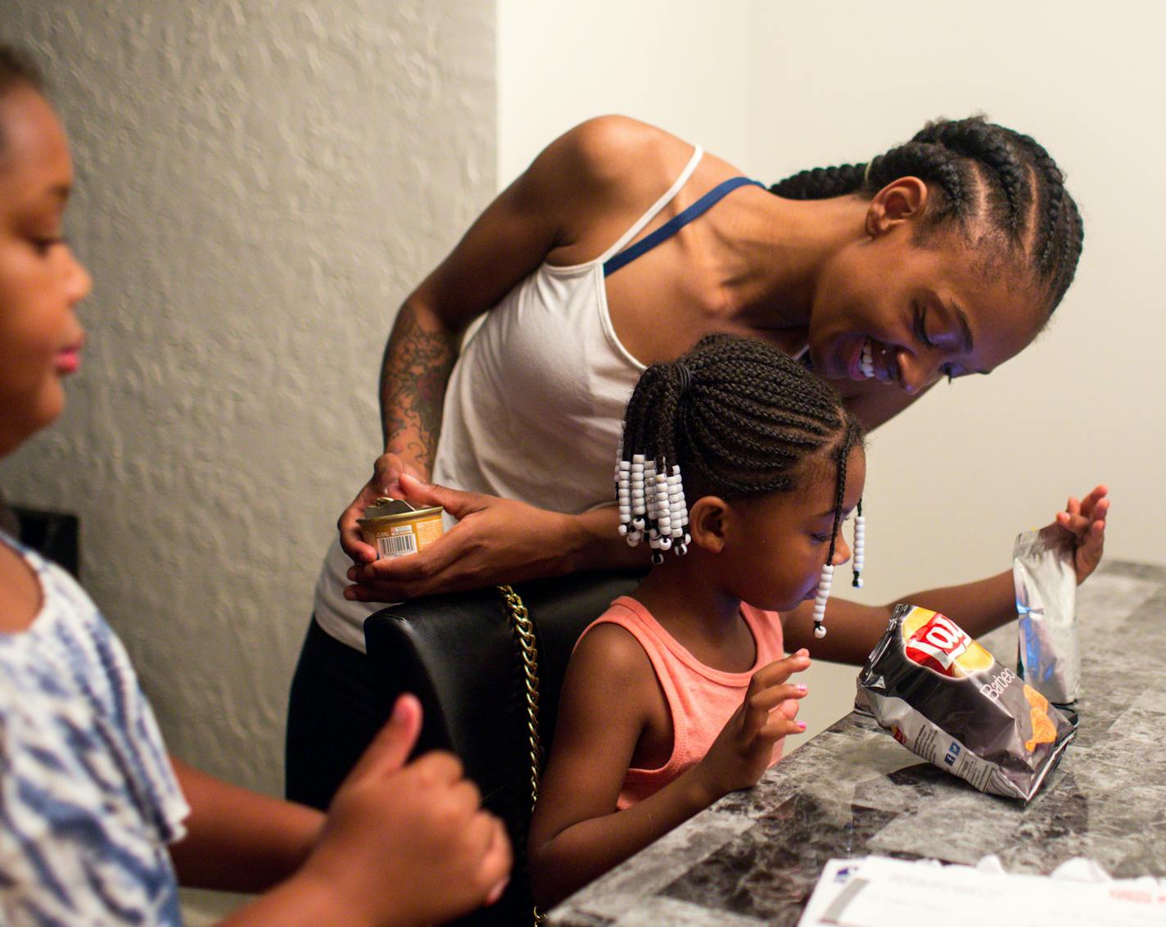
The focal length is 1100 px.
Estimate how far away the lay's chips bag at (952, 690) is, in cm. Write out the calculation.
Endpoints: (878, 643), (1047, 775)
True size ≈ 18.7 cm
Apparent size = √((1047 - 878)² + (775 - 643)²) = 214 px
Depth = focal length · true size / apparent size = 1100 · 18.7 / 214 = 96.1 cm
